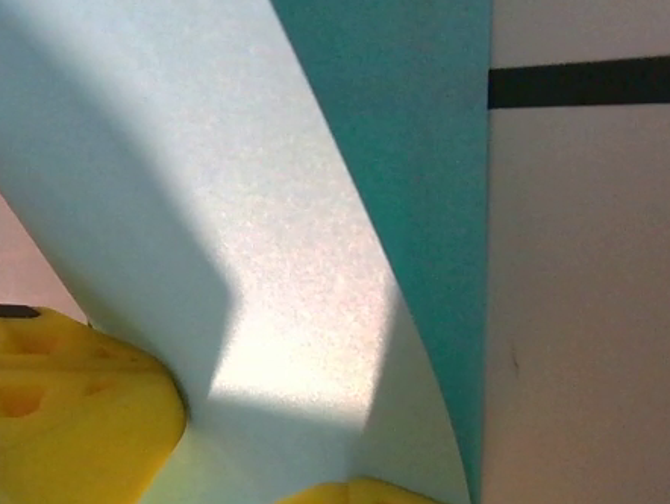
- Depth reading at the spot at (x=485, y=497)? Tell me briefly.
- 74 millimeters.
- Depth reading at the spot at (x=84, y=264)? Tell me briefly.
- 125 millimeters.
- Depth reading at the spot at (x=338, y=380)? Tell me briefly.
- 85 millimeters.
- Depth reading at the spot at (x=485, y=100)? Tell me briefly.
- 63 millimeters.
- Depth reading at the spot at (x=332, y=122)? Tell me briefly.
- 75 millimeters.
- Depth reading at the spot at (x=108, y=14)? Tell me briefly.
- 95 millimeters.
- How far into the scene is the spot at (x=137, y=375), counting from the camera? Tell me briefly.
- 114 millimeters from the camera.
